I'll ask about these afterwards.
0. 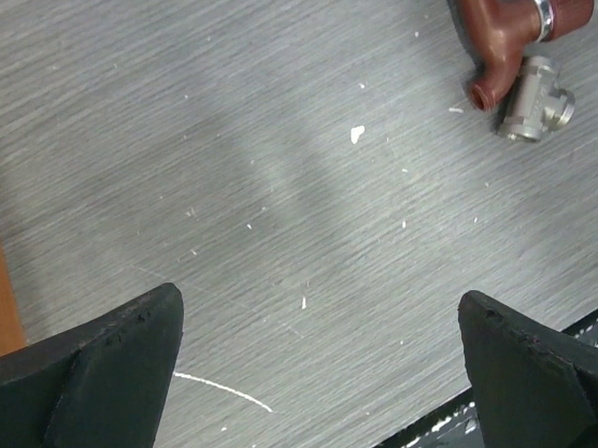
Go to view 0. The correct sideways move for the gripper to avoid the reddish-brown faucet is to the left.
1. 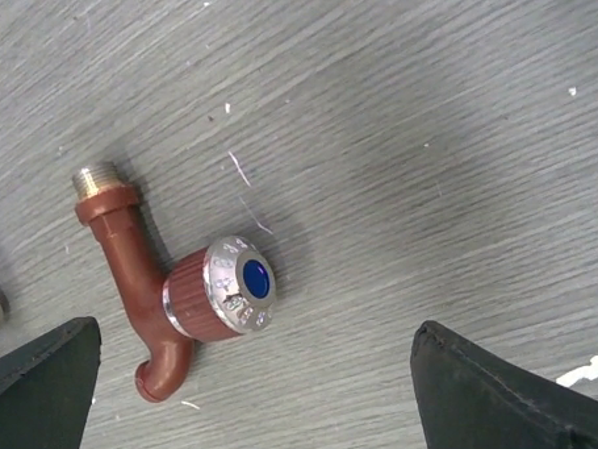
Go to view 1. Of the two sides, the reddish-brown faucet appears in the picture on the left.
